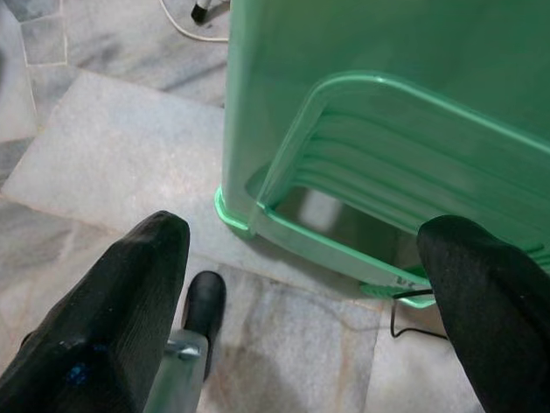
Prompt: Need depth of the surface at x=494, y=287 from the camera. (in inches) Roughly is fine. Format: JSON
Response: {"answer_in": 3}

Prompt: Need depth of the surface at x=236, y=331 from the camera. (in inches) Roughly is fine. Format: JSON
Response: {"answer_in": 25}

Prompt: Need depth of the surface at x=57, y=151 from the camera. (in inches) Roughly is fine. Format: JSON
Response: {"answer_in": 27}

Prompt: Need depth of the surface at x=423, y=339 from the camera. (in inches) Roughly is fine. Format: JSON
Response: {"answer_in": 25}

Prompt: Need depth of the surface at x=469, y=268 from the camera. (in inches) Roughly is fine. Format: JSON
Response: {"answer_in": 3}

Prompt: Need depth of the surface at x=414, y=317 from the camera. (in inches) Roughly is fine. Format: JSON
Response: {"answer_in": 26}

